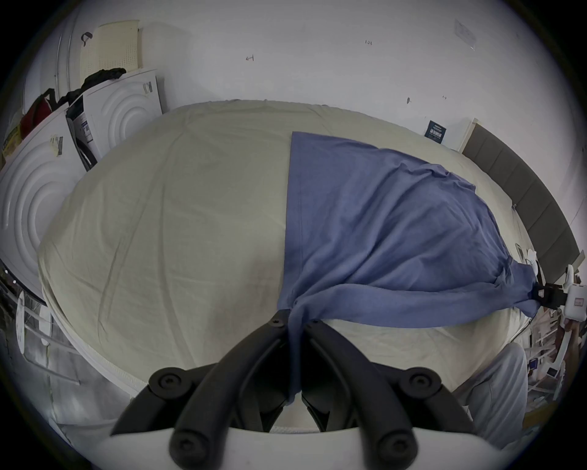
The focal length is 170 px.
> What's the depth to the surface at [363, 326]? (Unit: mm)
151
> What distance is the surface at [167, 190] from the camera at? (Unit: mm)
246
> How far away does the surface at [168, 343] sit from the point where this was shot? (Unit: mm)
120
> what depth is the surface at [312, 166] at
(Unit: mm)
312
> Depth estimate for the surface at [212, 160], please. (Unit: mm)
304
